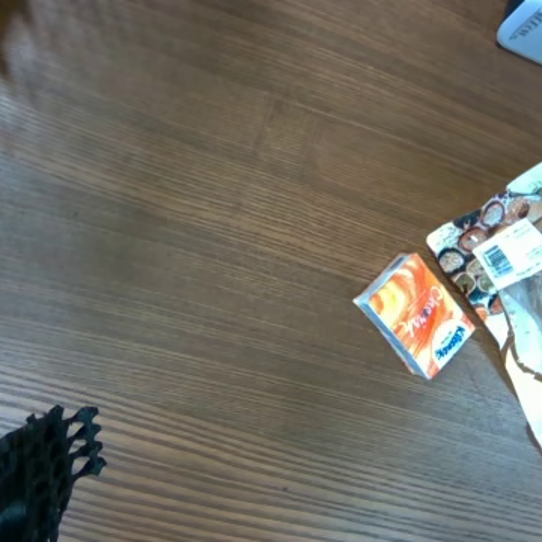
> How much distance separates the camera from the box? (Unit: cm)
32.7 cm.
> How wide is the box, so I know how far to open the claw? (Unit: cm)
7.4 cm.
